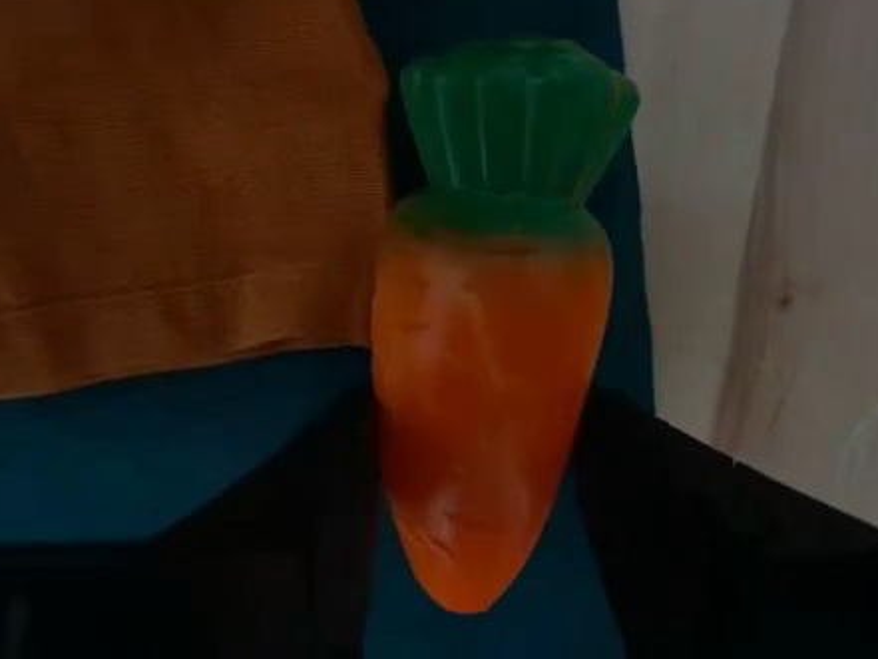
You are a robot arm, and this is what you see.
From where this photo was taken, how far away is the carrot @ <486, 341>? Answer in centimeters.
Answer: 8.5 cm
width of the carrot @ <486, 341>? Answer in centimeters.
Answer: 3.3 cm
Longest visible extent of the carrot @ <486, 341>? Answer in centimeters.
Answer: 8.7 cm
